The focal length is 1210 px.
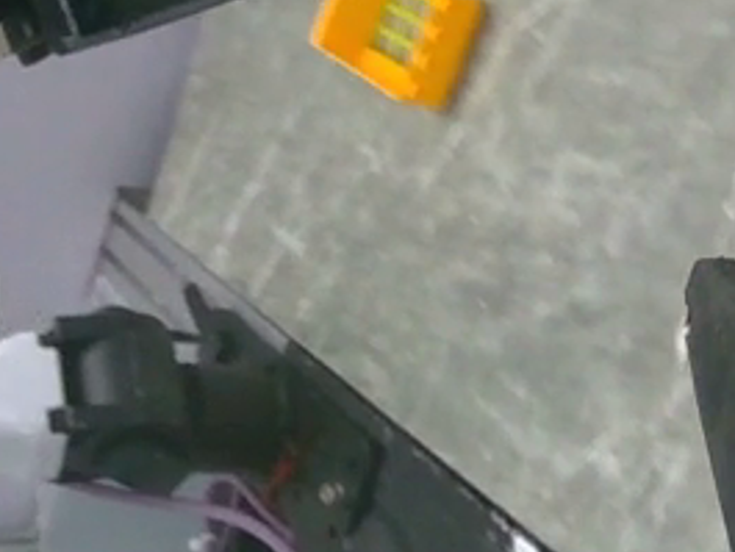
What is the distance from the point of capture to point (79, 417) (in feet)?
2.030

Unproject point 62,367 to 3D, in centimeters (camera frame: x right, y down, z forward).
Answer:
(-15.7, 4.6, 63.3)

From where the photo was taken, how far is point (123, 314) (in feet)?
2.165

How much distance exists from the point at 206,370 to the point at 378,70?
19.4 cm

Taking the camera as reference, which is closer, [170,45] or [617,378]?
[617,378]

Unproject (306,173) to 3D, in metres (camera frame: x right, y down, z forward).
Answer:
(-0.038, -0.065, 0.749)

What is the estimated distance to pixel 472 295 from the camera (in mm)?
615

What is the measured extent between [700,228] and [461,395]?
16.4 centimetres

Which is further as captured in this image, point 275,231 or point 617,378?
point 275,231

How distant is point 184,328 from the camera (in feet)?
2.780

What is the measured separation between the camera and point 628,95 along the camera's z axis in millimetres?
545

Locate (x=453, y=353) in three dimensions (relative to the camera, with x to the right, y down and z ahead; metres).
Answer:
(0.044, 0.038, 0.621)

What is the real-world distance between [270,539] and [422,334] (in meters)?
0.147

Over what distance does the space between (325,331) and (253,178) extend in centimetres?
14.0

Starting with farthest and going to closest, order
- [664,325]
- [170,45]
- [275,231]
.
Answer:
[170,45], [275,231], [664,325]

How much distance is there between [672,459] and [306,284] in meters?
0.290

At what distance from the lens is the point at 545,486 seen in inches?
22.14

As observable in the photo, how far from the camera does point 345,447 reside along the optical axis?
66.8 cm

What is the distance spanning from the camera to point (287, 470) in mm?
708

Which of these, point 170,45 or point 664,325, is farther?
point 170,45

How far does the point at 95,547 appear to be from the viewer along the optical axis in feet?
2.966

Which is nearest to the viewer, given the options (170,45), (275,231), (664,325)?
(664,325)

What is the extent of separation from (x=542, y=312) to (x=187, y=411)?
204 mm
